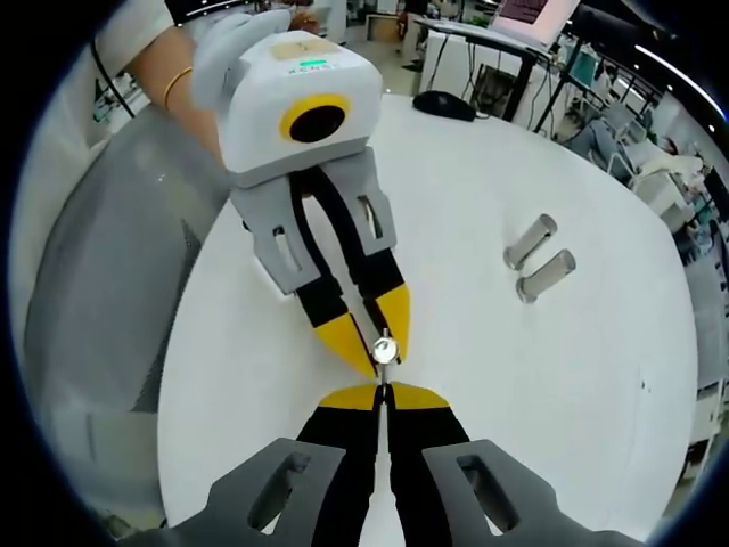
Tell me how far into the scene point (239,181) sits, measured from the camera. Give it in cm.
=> Point (239,181) sits about 9.4cm away.
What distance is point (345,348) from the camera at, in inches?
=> The camera is 4.8in from point (345,348).
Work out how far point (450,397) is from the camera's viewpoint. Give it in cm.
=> Depth: 16.1cm.
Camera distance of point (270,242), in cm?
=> 11.0cm from the camera.
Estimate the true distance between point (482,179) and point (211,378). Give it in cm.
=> 35.6cm or so.
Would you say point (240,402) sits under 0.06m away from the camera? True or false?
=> false
